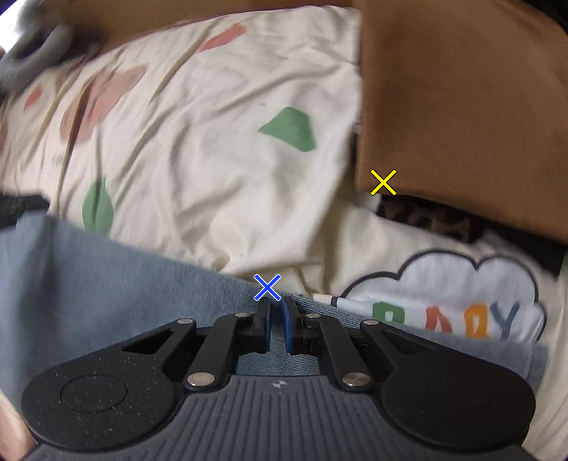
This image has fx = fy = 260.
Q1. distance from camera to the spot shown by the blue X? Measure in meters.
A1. 0.160 meters.

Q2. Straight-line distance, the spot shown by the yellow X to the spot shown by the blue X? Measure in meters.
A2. 0.095 meters.

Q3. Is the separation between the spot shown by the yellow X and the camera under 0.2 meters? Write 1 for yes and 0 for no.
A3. 1

